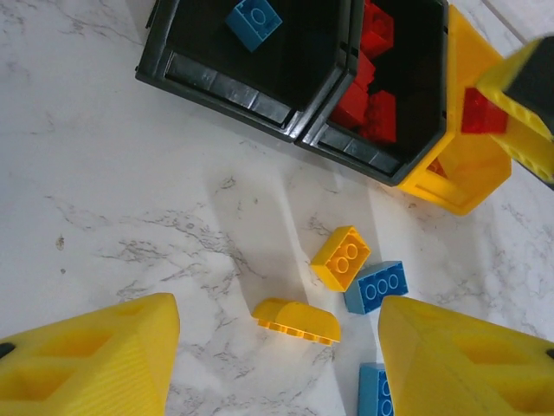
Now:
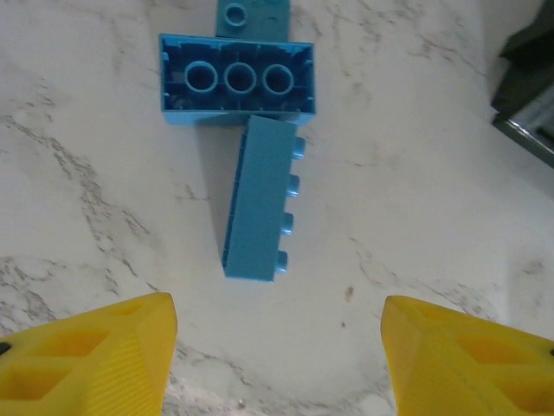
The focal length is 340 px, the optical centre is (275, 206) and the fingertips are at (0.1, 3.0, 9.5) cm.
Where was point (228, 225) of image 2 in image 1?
out of view
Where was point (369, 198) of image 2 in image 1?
[56, 160]
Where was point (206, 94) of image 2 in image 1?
out of view
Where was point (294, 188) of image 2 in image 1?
out of view
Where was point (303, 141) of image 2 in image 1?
out of view
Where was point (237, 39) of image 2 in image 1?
out of view
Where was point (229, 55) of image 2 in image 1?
out of view
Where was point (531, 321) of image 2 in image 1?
[237, 223]
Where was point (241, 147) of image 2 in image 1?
out of view
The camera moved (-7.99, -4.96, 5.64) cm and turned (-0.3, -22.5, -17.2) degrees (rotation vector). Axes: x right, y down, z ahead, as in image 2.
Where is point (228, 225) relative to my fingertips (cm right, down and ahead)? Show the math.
In image 1: out of view, so can't triangulate
Depth ≈ 14.9 cm
Right of the camera = (x - centre x) · depth / focal length = (228 - 275) · 14.9 / 340 = -2.1 cm
Down from the camera = (y - centre y) · depth / focal length = (225 - 206) · 14.9 / 340 = 0.8 cm
From the fingertips = (right, down, depth) - fingertips = (-2.1, 0.8, 14.9) - (0.1, 3.0, 9.5) = (-2.2, -2.2, 5.4) cm
Between the fingers? no
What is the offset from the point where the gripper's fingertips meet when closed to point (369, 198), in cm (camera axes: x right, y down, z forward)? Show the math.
In image 1: (56, 160)
Lens distortion: small
Corrected for the turn = (56, 160) rotated by (0.3, 22.5, 17.2) degrees = (231, 129)
Disparity in x = 231 - 369 = -138 px
Pixels from centre = 231 - 275 = -44 px
Depth = (focal length · move right - pixels from centre · move ahead) / disparity = (340 · (-7.99) - (-44) · 5.64) / (-138) = (-2716.6 - (-248.16)) / (-138) = -2468.44 / (-138) = 17.9 cm
Right of the camera = (x - centre x) · depth / focal length = (369 - 275) · 17.9 / 340 = 4.9 cm
Down from the camera = (y - centre y) · depth / focal length = (198 - 206) · 17.9 / 340 = -0.4 cm
From the fingertips = (right, down, depth) - fingertips = (4.9, -0.4, 17.9) - (0.1, 3.0, 9.5) = (4.8, -3.4, 8.4) cm
Between the fingers? no
